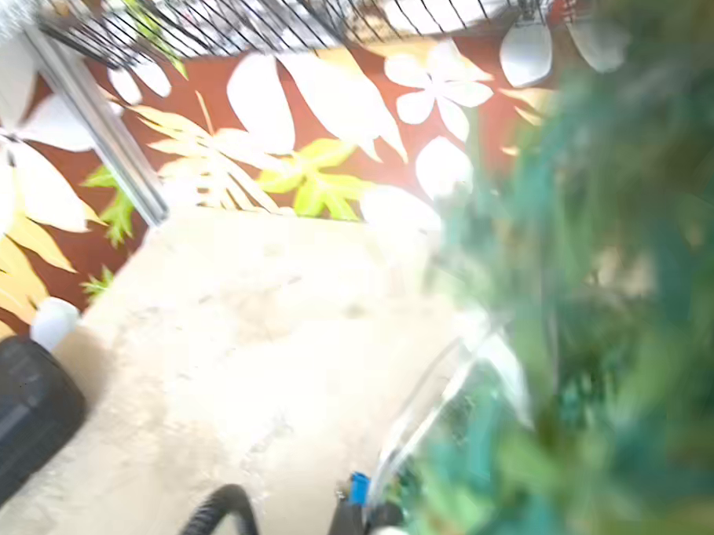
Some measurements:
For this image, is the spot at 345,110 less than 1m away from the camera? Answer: yes
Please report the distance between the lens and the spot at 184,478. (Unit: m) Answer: about 0.485m
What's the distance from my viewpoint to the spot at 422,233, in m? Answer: about 0.598m
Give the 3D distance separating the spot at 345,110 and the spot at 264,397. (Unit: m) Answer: about 0.282m
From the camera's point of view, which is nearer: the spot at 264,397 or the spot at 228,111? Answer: the spot at 264,397
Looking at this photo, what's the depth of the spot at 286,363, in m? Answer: about 0.536m
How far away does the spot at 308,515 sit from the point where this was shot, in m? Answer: about 0.429m
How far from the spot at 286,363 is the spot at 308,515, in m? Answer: about 0.145m
